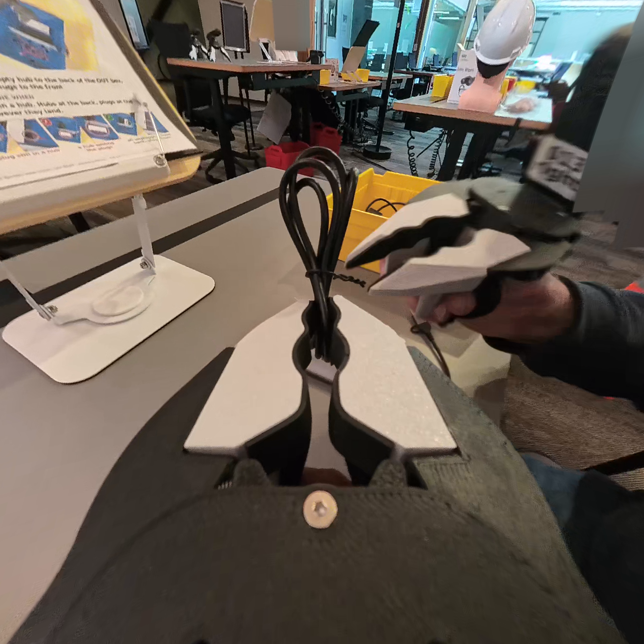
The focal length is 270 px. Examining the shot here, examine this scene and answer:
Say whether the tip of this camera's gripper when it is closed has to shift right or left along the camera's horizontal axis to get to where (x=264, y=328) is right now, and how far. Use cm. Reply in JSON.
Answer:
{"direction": "left", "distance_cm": 2.2}

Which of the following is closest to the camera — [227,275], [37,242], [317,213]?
[227,275]

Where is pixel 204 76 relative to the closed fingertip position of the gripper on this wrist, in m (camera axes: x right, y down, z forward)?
(-0.854, -1.776, 1.825)

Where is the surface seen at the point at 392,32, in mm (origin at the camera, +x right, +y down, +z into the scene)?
(1252, -5119, 4769)

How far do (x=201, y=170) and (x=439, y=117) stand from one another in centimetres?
243.6

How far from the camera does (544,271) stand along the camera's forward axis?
155 millimetres

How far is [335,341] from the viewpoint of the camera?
10.2 centimetres

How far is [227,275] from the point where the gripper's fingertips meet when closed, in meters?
0.353

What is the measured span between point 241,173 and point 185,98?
0.717 m

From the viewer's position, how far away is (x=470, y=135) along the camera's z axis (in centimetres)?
367.7

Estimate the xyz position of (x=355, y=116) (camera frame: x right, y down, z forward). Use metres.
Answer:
(0.458, -2.842, 3.744)

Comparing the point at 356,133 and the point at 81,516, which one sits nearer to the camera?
the point at 81,516

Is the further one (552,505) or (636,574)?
(552,505)

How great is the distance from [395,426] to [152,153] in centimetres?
37.9

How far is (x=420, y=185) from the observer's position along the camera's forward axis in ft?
1.731

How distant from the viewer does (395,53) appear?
2.757 meters

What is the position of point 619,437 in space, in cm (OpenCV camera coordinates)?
(112.2, 43.7, 101.8)

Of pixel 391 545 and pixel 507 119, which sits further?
pixel 507 119

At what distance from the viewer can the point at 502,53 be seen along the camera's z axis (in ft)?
3.756

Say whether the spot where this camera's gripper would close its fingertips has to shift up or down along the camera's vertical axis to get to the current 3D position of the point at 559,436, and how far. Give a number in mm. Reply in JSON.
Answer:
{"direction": "down", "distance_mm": 439}

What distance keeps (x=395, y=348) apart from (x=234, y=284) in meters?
0.386

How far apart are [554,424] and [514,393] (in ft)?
0.530

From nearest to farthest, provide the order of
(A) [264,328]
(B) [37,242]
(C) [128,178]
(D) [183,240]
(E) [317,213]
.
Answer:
(A) [264,328], (C) [128,178], (D) [183,240], (E) [317,213], (B) [37,242]

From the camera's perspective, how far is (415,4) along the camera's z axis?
195.29 inches

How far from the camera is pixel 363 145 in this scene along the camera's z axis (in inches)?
146.87

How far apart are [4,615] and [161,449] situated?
0.868ft

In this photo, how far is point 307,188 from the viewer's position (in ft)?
2.433
